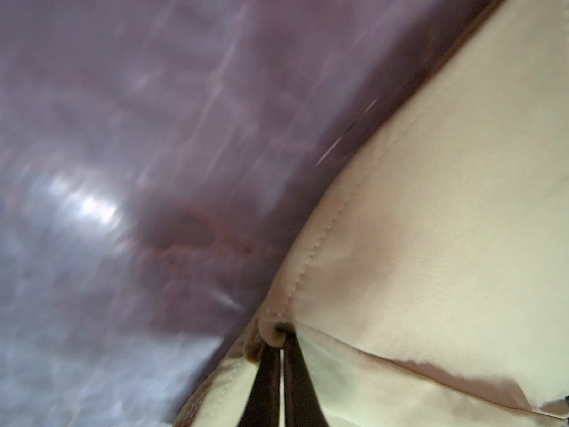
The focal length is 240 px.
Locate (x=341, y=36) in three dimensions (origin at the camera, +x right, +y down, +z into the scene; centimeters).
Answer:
(1.5, -4.3, 6.2)

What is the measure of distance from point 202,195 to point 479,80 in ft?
0.285

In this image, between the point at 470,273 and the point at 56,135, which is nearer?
the point at 56,135

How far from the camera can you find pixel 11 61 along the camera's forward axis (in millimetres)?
46

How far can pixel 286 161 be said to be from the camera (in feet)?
0.233

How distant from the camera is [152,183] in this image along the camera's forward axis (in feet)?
0.204

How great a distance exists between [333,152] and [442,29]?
4.3 centimetres

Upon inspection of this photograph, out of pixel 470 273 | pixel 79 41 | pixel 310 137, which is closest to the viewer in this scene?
pixel 79 41

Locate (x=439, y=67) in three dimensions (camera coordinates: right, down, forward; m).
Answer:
(0.045, -0.040, 0.070)

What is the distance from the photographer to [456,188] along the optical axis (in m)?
0.081

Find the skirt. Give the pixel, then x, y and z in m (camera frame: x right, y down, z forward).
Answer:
[460,240], at (0.065, 0.009, 0.090)

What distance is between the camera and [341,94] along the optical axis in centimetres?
6.8

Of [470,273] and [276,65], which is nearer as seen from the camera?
[276,65]

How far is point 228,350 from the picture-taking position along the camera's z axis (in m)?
0.093

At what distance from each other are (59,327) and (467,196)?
0.135 meters

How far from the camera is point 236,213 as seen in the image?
72 millimetres

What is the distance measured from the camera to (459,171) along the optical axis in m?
0.079
